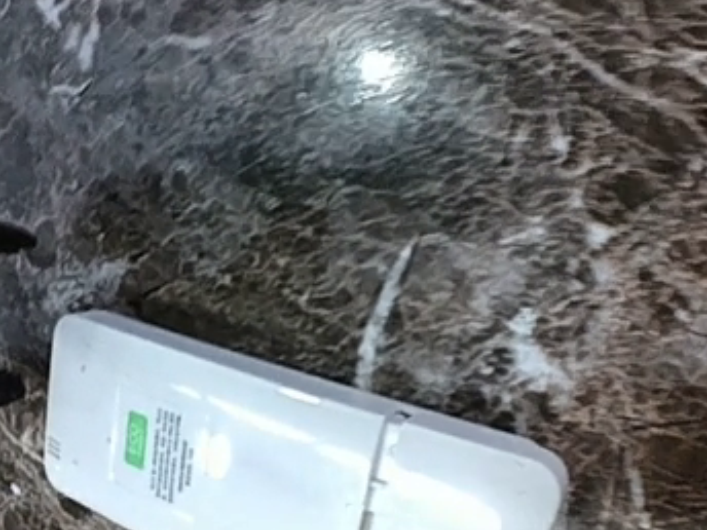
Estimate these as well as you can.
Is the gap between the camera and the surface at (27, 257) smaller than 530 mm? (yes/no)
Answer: yes
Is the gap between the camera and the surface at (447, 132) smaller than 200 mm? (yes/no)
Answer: yes
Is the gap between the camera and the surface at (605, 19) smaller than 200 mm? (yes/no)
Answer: yes
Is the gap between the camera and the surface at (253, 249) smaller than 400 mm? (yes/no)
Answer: yes
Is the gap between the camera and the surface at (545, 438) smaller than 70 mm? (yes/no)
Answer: no
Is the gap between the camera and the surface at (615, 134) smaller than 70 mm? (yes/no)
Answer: no
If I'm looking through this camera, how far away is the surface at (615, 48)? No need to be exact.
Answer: 139 mm
